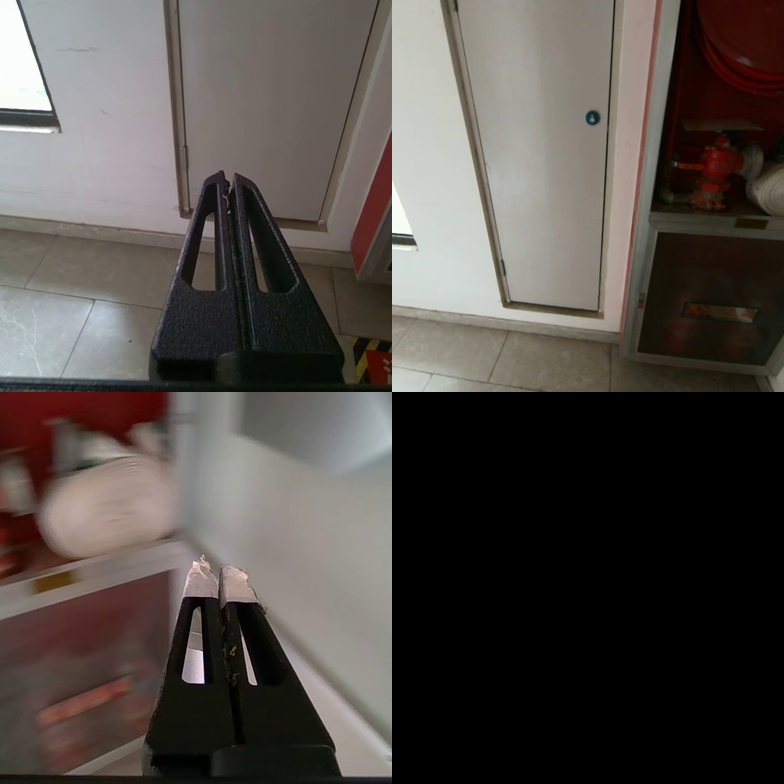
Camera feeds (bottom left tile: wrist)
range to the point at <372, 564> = 0.436 m.
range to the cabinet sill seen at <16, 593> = 0.667 m.
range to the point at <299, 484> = 0.494 m.
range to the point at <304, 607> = 0.561 m.
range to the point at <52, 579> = 0.689 m.
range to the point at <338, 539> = 0.468 m.
